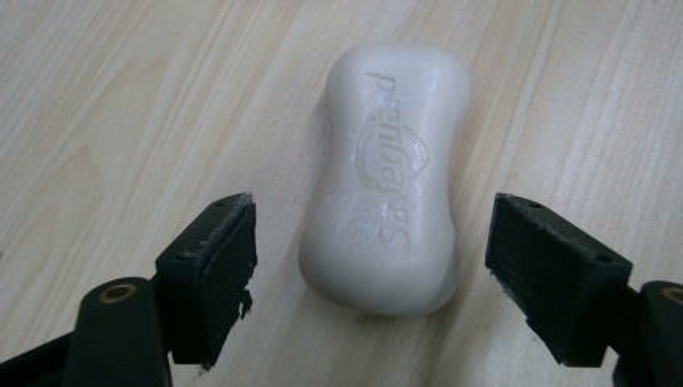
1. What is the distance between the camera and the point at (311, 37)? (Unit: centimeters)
15.9 centimetres
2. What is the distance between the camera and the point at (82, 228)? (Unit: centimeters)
15.2 centimetres
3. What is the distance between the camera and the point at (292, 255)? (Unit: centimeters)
13.7 centimetres
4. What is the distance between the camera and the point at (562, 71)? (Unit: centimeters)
13.9 centimetres
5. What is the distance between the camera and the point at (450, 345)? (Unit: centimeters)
12.3 centimetres
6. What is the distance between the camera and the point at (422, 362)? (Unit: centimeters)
12.3 centimetres
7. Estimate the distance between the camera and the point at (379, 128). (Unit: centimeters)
10.9 centimetres
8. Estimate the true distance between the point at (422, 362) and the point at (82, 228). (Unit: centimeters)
15.1 centimetres
